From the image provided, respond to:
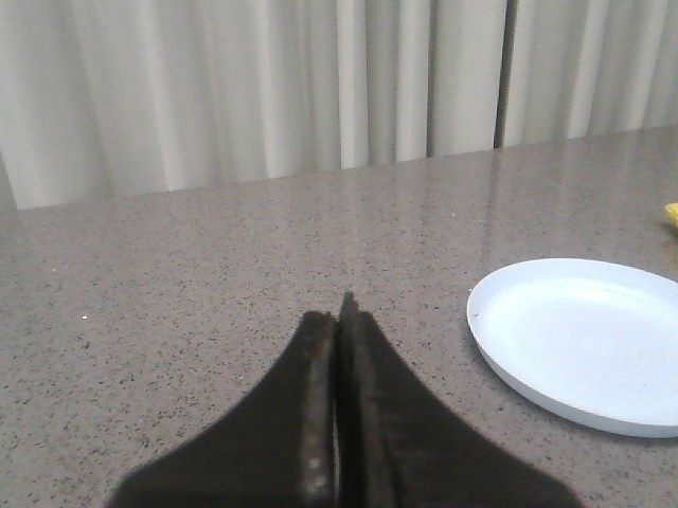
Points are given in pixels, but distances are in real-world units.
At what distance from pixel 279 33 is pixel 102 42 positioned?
0.209 metres

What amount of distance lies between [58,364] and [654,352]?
0.418 m

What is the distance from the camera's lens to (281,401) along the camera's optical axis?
0.079 meters

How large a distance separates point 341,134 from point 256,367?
0.449 meters

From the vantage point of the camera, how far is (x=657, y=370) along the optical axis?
0.344 meters

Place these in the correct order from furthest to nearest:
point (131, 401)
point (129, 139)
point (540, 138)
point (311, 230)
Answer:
point (540, 138)
point (129, 139)
point (311, 230)
point (131, 401)

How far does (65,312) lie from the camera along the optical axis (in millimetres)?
438

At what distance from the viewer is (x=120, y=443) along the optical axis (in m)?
0.308

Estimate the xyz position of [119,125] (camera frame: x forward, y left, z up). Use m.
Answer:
(0.663, 0.280, 0.133)

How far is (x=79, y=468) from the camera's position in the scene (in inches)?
11.57

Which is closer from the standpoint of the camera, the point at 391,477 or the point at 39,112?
the point at 391,477

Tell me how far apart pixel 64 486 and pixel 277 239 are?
1.007ft

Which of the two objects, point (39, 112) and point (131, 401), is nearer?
point (131, 401)

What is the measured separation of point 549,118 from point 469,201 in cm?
30.9

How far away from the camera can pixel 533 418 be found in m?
0.315

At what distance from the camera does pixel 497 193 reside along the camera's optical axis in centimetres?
64.6

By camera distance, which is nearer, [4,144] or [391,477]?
[391,477]

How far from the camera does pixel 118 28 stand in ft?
2.004

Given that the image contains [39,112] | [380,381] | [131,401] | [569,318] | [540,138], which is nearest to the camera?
[380,381]

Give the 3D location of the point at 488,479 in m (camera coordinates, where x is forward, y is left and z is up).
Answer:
(0.060, -0.017, -0.029)

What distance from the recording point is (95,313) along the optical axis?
1.426 ft

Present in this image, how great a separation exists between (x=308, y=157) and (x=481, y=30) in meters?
0.299

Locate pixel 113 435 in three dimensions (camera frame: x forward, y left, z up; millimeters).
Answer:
(314, 136, -123)
